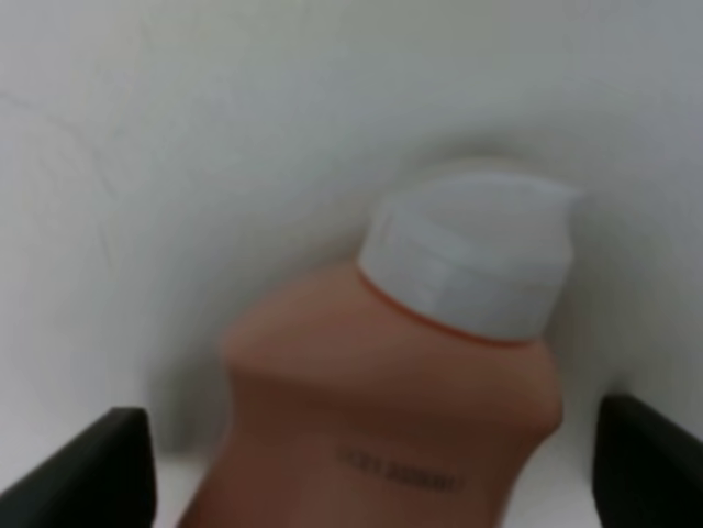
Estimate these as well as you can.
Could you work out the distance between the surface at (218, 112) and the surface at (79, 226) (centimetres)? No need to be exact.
3
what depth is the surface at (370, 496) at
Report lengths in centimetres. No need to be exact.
10
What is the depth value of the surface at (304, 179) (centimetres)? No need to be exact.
12
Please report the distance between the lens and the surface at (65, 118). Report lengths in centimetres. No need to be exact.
12
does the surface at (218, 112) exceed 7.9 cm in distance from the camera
yes
